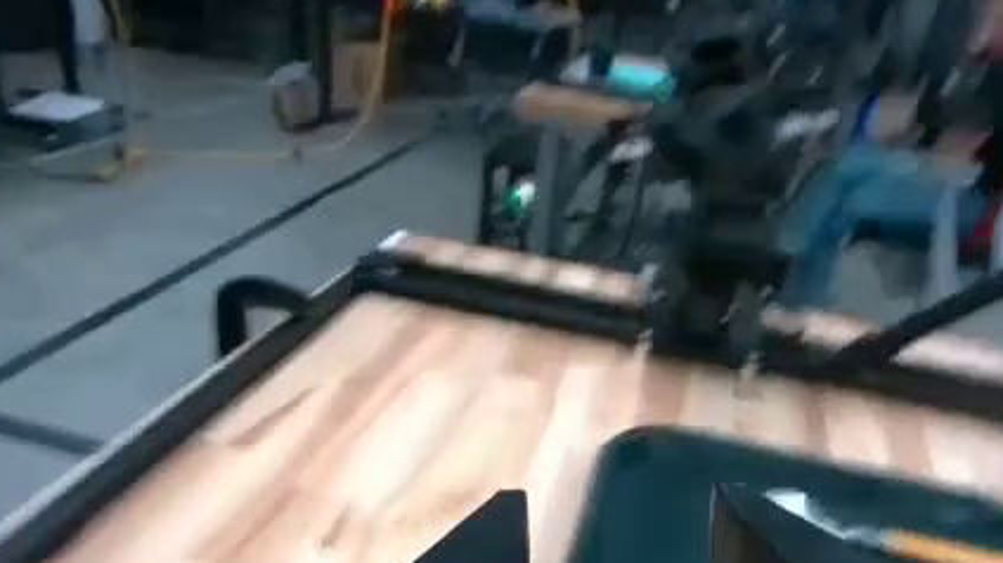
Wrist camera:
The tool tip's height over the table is 11.5 inches.
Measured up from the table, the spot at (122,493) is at 0.0 inches.
